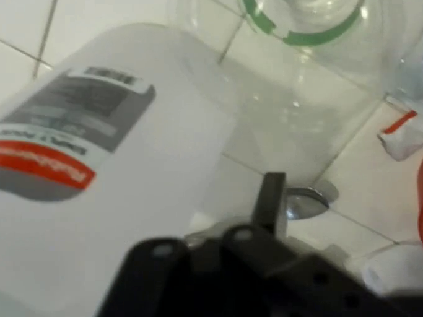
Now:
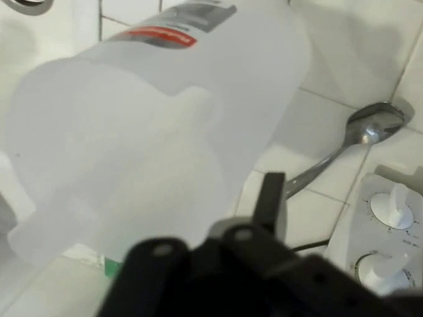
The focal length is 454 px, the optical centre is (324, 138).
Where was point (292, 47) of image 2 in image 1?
[217, 124]
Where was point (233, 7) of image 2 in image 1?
[151, 90]
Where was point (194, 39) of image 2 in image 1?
[93, 173]
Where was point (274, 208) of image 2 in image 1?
on the gripper
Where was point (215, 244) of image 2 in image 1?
on the gripper
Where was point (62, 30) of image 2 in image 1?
out of view
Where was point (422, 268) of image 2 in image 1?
out of view
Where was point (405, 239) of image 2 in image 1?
out of view
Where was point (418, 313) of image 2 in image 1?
on the gripper
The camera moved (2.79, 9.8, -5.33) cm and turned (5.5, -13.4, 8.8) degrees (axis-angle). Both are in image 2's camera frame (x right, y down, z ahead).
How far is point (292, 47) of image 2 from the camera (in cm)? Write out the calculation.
Same point in image 1: (217, 124)
Lens distortion: small
Corrected for the turn = (217, 124) rotated by (-5.5, 13.4, -8.8) degrees = (327, 176)
Shift in y = 176 - 47 = 129 px
Pixels from centre = 176 - 138 = 38 px
Depth = (focal length * move down - pixels from centre * move ahead) / shift = (454 * 9.8 - 38 * (-5.33)) / 129 = (4449.2 - (-202.54)) / 129 = 4651.74 / 129 = 36.1 cm
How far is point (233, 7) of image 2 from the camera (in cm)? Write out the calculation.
Same point in image 1: (151, 90)
Lens distortion: small
Corrected for the turn = (151, 90) rotated by (-5.5, 13.4, -8.8) degrees = (263, 153)
Shift in y = 153 - 7 = 146 px
Pixels from centre = 153 - 138 = 15 px
Depth = (focal length * move down - pixels from centre * move ahead) / shift = (454 * 9.8 - 15 * (-5.33)) / 146 = (4449.2 - (-79.95)) / 146 = 4529.15 / 146 = 31.0 cm
